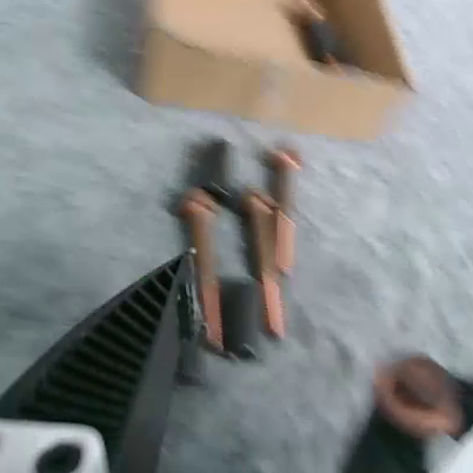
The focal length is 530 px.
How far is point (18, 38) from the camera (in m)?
0.304
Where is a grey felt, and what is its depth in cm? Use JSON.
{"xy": [12, 181], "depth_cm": 25.2}
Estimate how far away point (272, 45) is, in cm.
37.4
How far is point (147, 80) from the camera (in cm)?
31.0
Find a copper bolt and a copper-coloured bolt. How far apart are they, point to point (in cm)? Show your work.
Copper bolt: pixel (260, 207), depth: about 28.2 cm
Copper-coloured bolt: pixel (286, 160), depth: about 31.3 cm
Offset across the image: about 3.2 cm
Depth offset = 31.3 - 28.2 = 3.1 cm
Total distance = sqrt(offset across the image^2 + depth offset^2) = sqrt(3.2^2 + 3.1^2) = 4.5 cm
